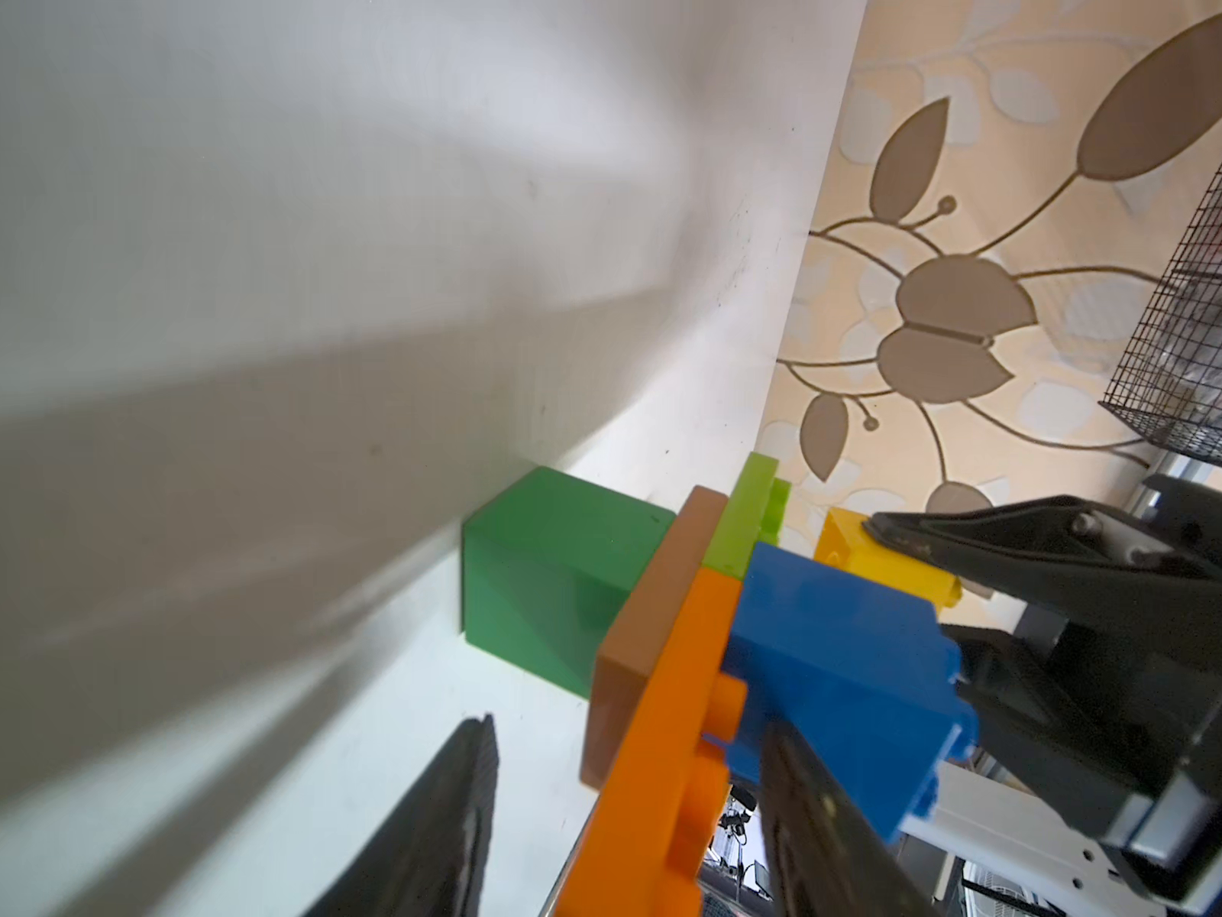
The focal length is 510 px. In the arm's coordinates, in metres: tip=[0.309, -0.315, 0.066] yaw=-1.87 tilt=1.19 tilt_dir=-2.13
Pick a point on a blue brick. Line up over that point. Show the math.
Blue brick: at (847, 663)
Going straight down, the gripper lands at: (421, 650)
Error right in the image ≈ 0.021 m
Error up in the image ≈ 0.015 m, after correcting for the viewing angle (in raw pixels, the point is below the landing spot)
Image right, in the arm's axes = (cos(yaw), sin(yaw)) = (cos(-1.87), sin(-1.87)) = (-0.295, -0.956)
Image up, in the arm's axes = (-sin(yaw), cos(yaw)) = (0.956, -0.295)
Move = error right · image right + error up · image up = 0.021 · (-0.295, -0.956) + 0.015 · (0.956, -0.295) = (0.008, -0.025) m
Target = tip + move = (0.309, -0.315) + (0.008, -0.025) = (0.317, -0.340) m
Length of the move = √(0.008² + (-0.025)²) = 0.026 m
Lined up already (within 0.02 m)? 0.026 ≥ 0.02, so no
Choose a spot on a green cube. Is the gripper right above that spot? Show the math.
Green cube: at (562, 542)
Going straight down, the gripper lands at: (421, 650)
Error right in the image ≈ 0.026 m
Error up in the image ≈ 0.013 m
Image right, in the arm's axes = (cos(yaw), sin(yaw)) = (cos(-1.87), sin(-1.87)) = (-0.295, -0.956)
Image up, in the arm's axes = (-sin(yaw), cos(yaw)) = (0.956, -0.295)
Move = error right · image right + error up · image up = 0.026 · (-0.295, -0.956) + 0.013 · (0.956, -0.295) = (0.005, -0.029) m
Target = tip + move = (0.309, -0.315) + (0.005, -0.029) = (0.314, -0.344) m
Length of the move = √(0.005² + (-0.029)²) = 0.029 m
Lined up (within 0.02 m)? 0.029 ≥ 0.02, so no
